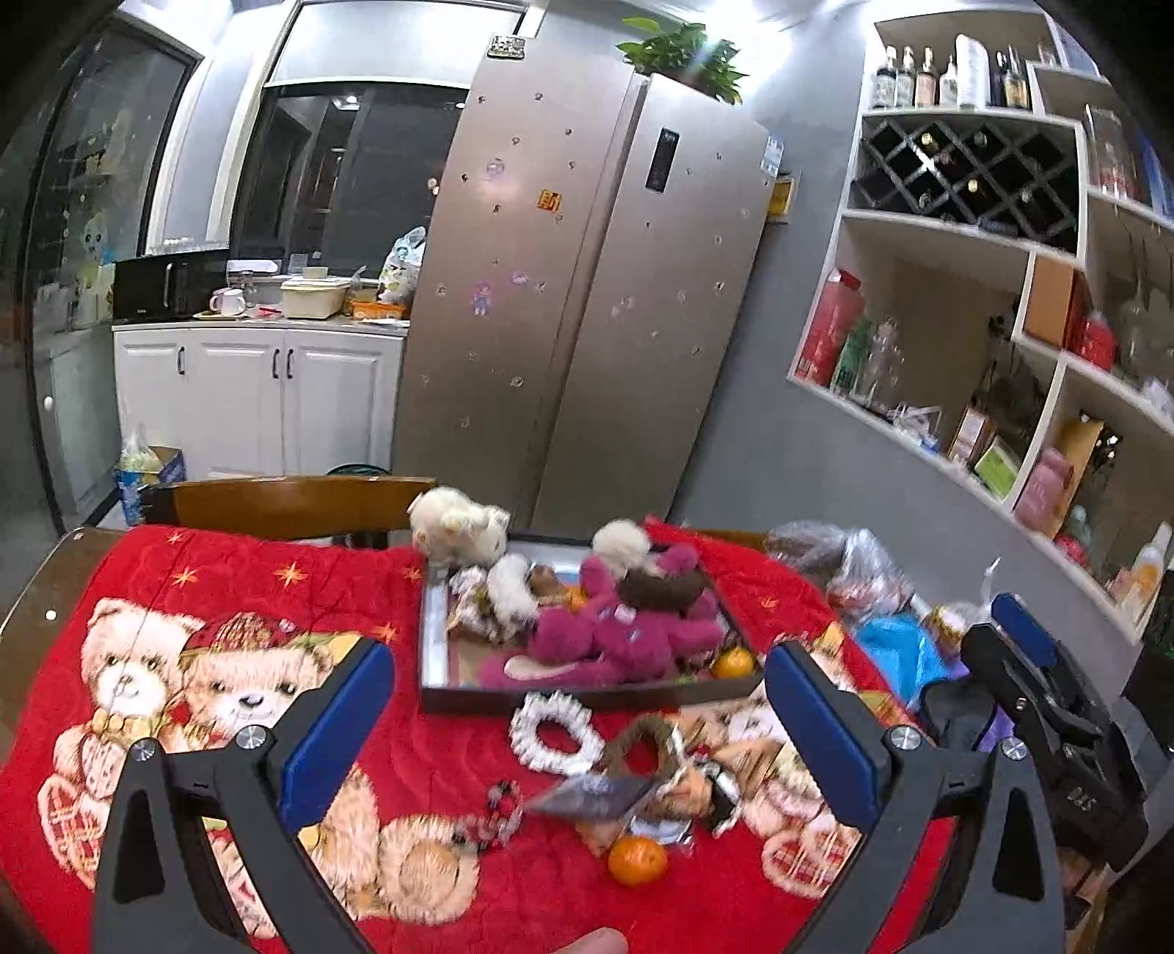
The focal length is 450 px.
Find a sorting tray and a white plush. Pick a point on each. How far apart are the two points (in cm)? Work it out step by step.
Sorting tray: at (434, 638), depth: about 36.7 cm
White plush: at (459, 523), depth: about 38.7 cm
Gap across the image: about 10.2 cm
Depth gap = 38.7 - 36.7 = 2.0 cm
Distance = sqrt(gap across the image^2 + depth gap^2) = sqrt(10.2^2 + 2.0^2) = 10.4 cm
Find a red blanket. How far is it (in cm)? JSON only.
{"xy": [219, 573], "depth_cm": 34.4}
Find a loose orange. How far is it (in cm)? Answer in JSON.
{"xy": [636, 859], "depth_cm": 22.0}
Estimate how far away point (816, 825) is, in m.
0.274
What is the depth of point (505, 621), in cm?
33.6
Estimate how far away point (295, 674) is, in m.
0.295
